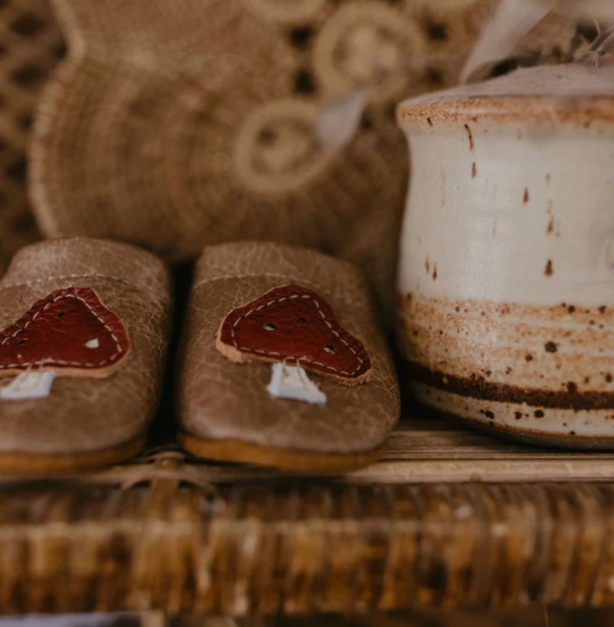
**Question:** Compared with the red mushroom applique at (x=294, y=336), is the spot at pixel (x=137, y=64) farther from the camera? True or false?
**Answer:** true

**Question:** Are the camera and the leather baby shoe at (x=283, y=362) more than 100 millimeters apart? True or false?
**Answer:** true

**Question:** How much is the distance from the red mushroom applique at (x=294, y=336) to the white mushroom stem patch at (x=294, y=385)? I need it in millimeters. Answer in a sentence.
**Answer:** The white mushroom stem patch at (x=294, y=385) lies at a distance from the red mushroom applique at (x=294, y=336) of about 20 millimeters.

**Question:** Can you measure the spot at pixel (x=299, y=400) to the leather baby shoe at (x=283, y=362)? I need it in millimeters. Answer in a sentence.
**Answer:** The direct distance between the spot at pixel (x=299, y=400) and the leather baby shoe at (x=283, y=362) works out to 14 millimeters.

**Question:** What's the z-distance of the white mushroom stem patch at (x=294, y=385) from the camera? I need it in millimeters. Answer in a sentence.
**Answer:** In this image, the depth of the white mushroom stem patch at (x=294, y=385) is roughly 266 millimeters.

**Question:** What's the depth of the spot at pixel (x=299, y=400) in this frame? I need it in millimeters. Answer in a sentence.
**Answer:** Seen from the camera, the spot at pixel (x=299, y=400) lies at a depth of 265 millimeters.

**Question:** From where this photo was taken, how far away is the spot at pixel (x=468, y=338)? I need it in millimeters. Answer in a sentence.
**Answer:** The distance between the camera and the spot at pixel (x=468, y=338) comes out to 288 millimeters.

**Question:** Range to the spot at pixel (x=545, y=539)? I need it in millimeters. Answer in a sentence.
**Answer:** Relative to the camera, the spot at pixel (x=545, y=539) sits at a depth of 257 millimeters.

